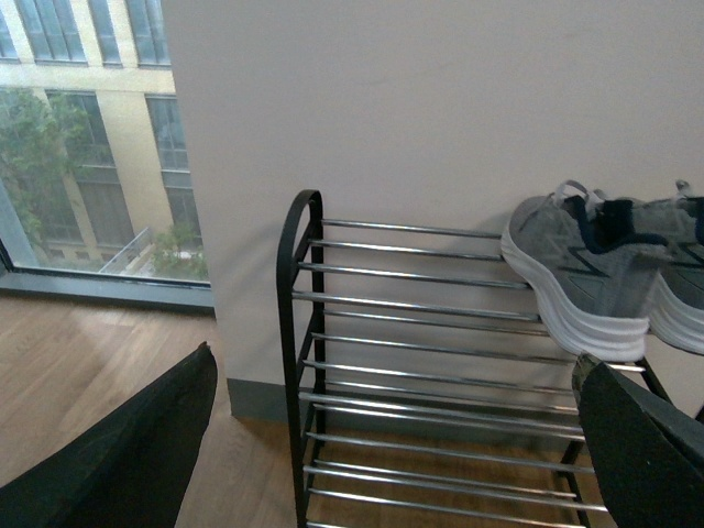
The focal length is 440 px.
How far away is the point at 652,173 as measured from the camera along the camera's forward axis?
0.516 metres

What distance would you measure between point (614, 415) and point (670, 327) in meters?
0.330

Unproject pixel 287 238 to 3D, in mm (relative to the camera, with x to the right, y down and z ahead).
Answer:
(-59, -29, 403)

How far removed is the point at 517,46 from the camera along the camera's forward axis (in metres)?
0.461

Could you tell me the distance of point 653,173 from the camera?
1.692ft

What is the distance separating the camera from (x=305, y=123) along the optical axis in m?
0.527

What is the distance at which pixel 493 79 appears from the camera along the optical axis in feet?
1.575

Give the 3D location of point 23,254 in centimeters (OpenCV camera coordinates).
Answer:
(-99.3, -4.6, 131.5)

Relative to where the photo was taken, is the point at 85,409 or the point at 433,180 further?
the point at 85,409

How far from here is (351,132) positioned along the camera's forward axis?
1.723 feet

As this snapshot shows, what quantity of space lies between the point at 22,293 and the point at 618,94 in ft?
4.911

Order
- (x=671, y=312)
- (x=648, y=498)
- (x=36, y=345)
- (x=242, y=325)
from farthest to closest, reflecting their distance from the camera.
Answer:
(x=36, y=345) → (x=242, y=325) → (x=671, y=312) → (x=648, y=498)

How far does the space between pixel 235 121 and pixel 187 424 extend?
512mm

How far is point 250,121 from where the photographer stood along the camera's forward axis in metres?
0.536

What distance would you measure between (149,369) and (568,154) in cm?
94.4

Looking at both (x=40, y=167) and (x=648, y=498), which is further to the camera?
(x=40, y=167)

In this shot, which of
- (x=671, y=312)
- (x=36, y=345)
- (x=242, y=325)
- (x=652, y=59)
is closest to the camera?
(x=671, y=312)

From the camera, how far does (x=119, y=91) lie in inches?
40.11

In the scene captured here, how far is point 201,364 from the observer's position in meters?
0.092

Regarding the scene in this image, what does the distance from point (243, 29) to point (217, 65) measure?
5.3cm

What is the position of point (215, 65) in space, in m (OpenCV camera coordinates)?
(-0.159, -0.238, 0.508)

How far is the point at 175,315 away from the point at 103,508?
120.7cm

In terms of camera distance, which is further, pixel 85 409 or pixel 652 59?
pixel 85 409
